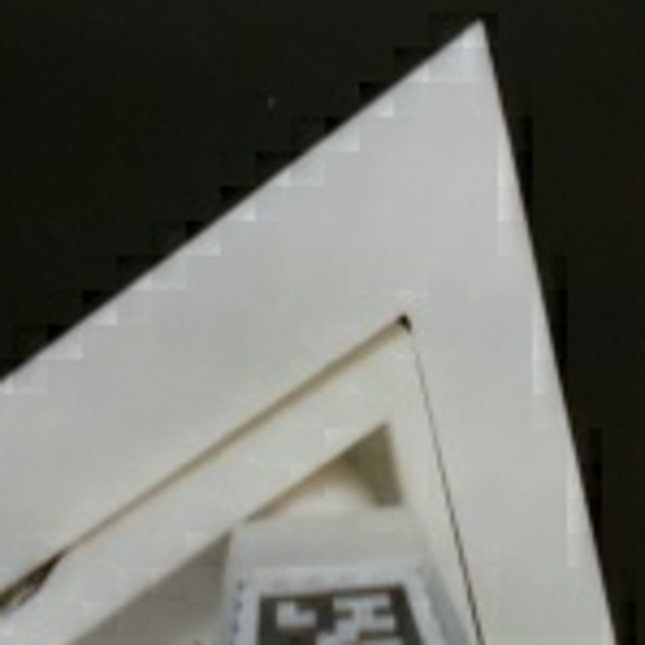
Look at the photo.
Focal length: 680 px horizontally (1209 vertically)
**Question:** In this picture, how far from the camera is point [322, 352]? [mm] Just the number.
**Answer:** 120

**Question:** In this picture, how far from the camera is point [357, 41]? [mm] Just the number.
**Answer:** 142

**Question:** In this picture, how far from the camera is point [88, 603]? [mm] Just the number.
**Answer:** 119

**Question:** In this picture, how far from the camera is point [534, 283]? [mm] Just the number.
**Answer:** 116

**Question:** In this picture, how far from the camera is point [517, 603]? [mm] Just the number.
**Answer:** 121

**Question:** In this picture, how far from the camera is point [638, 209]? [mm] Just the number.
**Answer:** 141

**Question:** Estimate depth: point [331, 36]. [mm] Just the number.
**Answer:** 143

